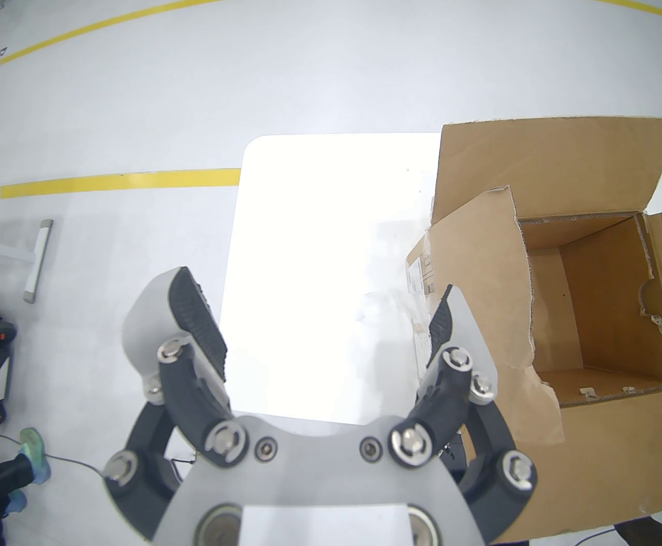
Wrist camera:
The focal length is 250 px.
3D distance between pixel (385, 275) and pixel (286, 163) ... 327 mm
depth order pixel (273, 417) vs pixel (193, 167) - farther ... Pixel (193, 167)
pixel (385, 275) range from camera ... 480 mm
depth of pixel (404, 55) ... 1281 mm
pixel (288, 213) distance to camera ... 523 mm
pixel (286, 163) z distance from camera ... 545 mm
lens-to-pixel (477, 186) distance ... 289 mm
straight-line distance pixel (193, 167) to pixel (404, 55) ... 1290 mm
